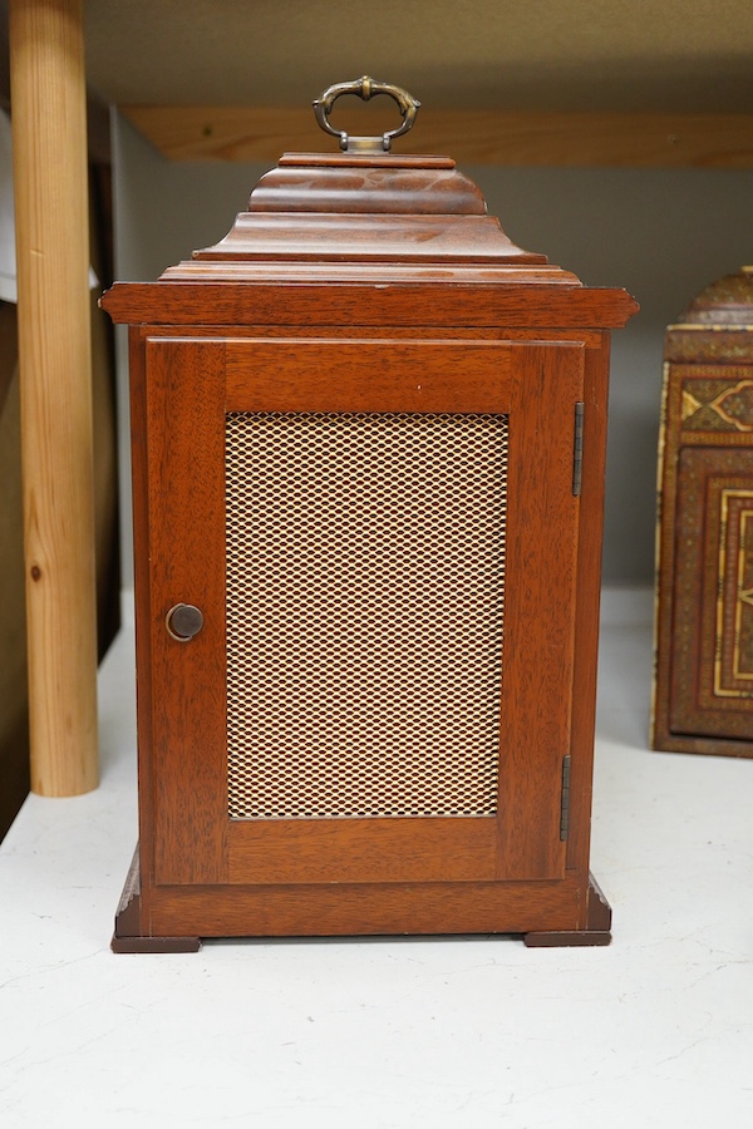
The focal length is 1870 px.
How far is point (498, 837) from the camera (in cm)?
90.4
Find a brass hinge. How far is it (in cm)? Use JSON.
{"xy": [577, 449], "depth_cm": 87.9}
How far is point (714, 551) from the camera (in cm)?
117.5
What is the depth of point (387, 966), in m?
0.891
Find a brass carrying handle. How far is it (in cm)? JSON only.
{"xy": [365, 93], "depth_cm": 91.5}
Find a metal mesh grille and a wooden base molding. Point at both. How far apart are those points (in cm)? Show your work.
Metal mesh grille: pixel (365, 612), depth: about 89.5 cm
Wooden base molding: pixel (360, 912), depth: about 90.9 cm
Offset in the image plane: about 14.6 cm
Depth offset = 90.9 - 89.5 = 1.4 cm
Total distance = sqrt(offset in the image plane^2 + depth offset^2) = sqrt(14.6^2 + 1.4^2) = 14.7 cm
